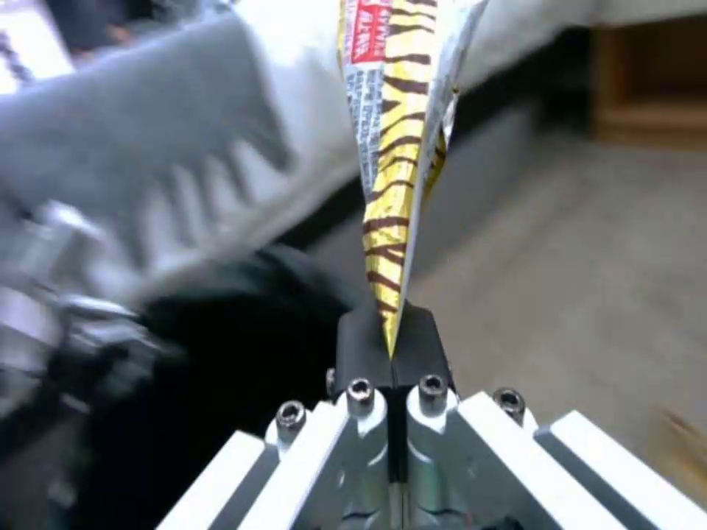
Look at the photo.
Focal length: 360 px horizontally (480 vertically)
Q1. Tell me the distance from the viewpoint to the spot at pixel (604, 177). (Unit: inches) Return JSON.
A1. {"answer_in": 38.7}

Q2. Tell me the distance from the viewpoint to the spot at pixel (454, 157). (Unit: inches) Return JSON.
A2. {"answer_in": 37.9}

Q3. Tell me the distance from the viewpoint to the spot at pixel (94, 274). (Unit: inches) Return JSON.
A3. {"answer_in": 21.0}

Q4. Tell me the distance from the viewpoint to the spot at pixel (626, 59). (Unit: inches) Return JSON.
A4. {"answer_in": 46.7}

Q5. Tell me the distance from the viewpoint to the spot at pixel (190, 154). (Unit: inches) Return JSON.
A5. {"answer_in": 22.6}

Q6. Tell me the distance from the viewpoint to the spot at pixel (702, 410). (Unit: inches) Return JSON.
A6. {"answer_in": 19.8}

